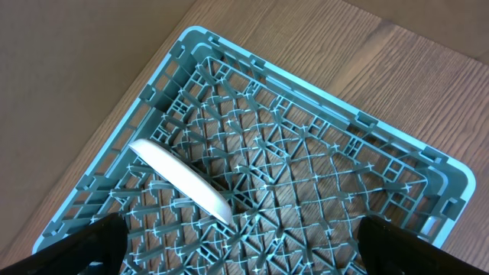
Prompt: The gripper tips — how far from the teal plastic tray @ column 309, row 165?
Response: 36.4 cm

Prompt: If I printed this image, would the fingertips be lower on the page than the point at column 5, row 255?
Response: no

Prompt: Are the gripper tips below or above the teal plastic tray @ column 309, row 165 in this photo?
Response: below

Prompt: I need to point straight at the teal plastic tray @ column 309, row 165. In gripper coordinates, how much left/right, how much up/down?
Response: 11.7 cm right and 15.7 cm down

